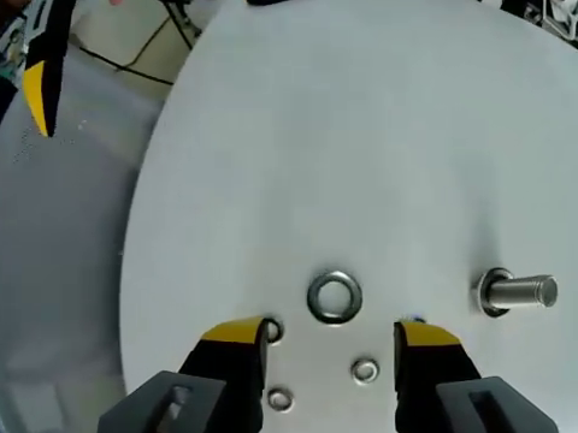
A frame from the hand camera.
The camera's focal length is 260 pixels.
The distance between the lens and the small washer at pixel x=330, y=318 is 15.3 cm.
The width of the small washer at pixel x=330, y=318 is 3.5 cm.
